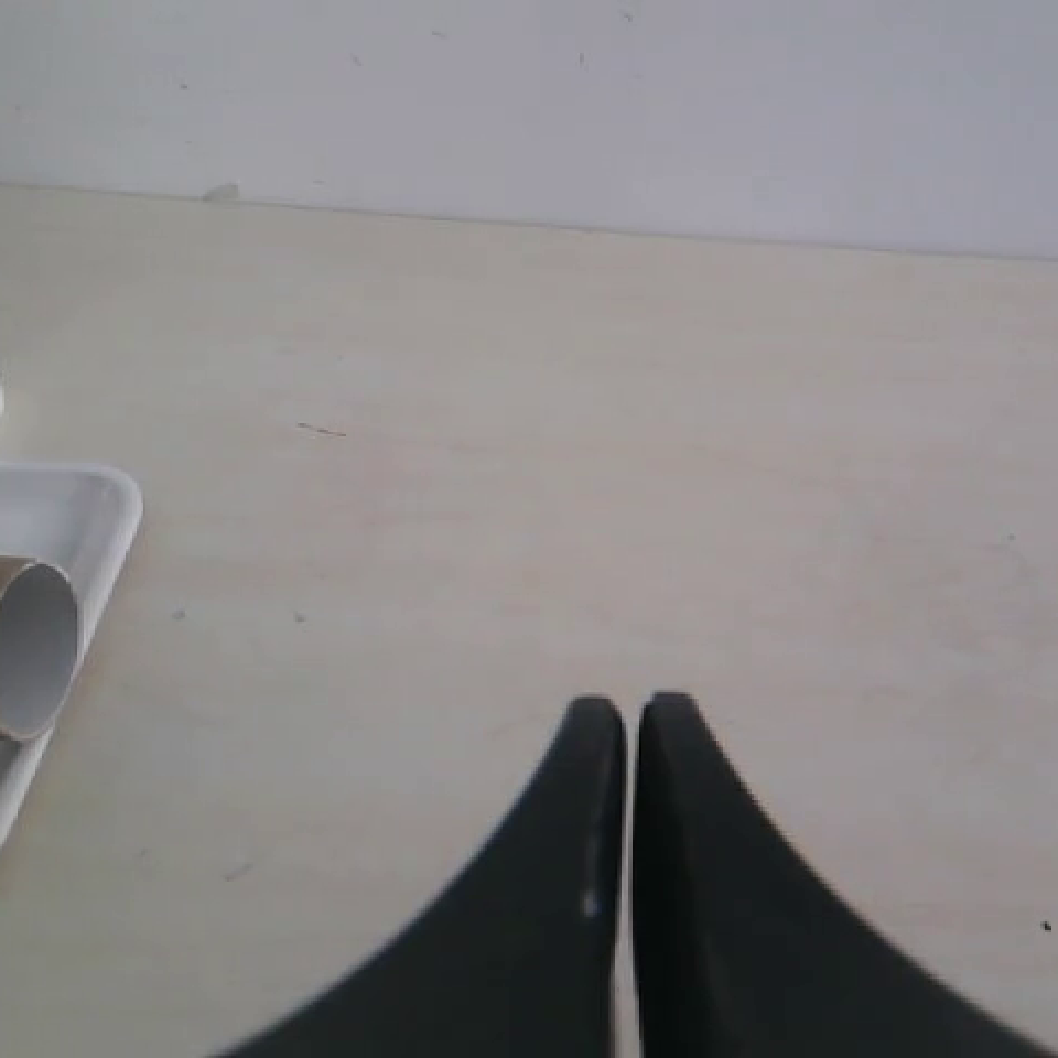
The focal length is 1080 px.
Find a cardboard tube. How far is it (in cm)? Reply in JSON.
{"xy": [12, 622], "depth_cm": 30.9}
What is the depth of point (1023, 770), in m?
0.343
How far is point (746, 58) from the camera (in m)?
0.614
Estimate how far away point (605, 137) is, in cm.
64.3
